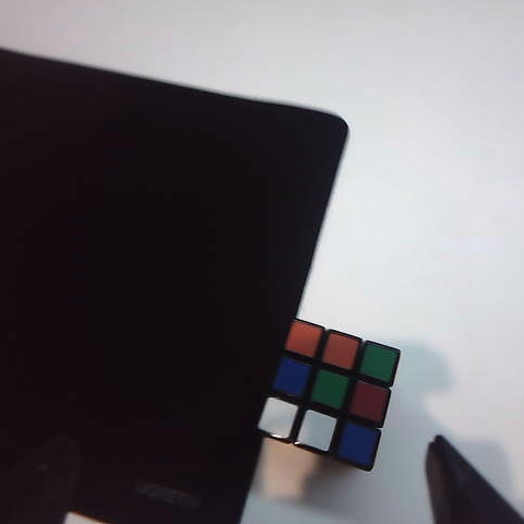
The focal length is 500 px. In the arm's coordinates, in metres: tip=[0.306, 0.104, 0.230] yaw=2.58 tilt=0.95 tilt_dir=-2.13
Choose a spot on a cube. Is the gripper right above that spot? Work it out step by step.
Cube: pixel (330, 391)
Spot straight below the gripper: (289, 466)
Error right in the image ≈ 0.020 m
Error up in the image ≈ 0.032 m
Image right, in the arm's axes = (cos(yaw), sin(yaw)) = (cos(2.58), sin(2.58)) = (-0.846, 0.533)
Image up, in the arm's axes = (-sin(yaw), cos(yaw)) = (-0.533, -0.846)
Move = error right × image right + error up × image up = 0.020 × (-0.846, 0.533) + 0.032 × (-0.533, -0.846) = (-0.034, -0.016) m
Target = tip + move = (0.306, 0.104) + (-0.034, -0.016) = (0.272, 0.088) m
Length of the move = √((-0.034)² + (-0.016)²) = 0.038 m
Lined up (within 0.02 m)? 0.038 ≥ 0.02, so no
